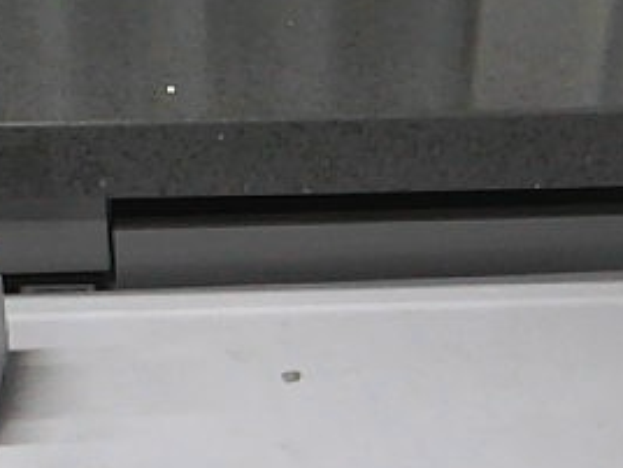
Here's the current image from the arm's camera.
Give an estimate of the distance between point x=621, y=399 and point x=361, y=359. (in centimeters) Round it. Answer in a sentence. The 3D distance between point x=621, y=399 and point x=361, y=359 comes to 12 centimeters.
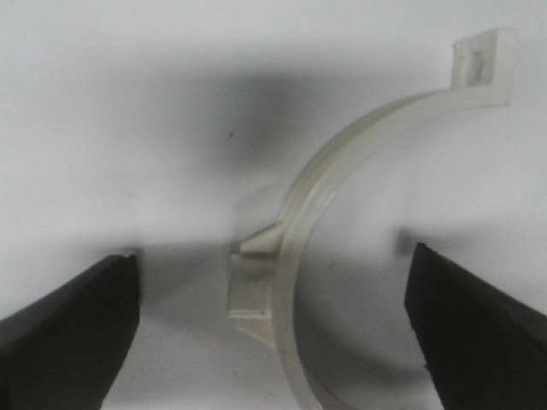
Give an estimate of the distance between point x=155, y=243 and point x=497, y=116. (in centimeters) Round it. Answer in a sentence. The 3D distance between point x=155, y=243 and point x=497, y=116 comes to 12 centimeters.
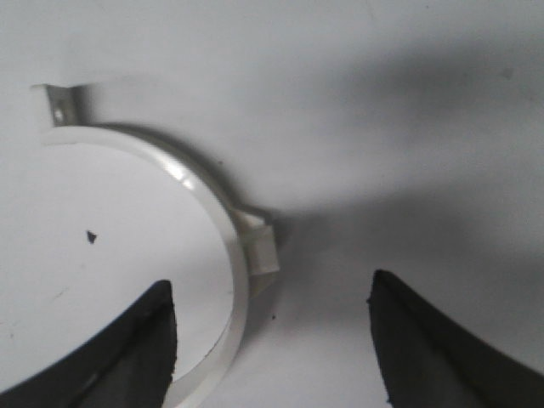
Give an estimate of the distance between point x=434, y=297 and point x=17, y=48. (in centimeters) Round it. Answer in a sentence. The 3D distance between point x=434, y=297 and point x=17, y=48 comes to 20 centimeters.
